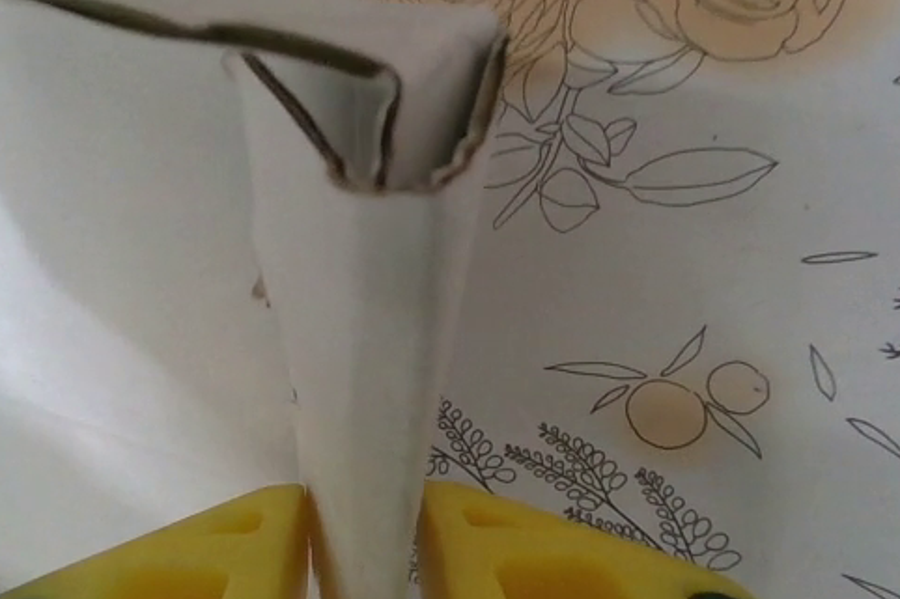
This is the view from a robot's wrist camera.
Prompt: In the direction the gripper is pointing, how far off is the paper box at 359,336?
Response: 0.020 metres

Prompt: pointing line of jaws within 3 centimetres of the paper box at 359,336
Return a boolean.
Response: true

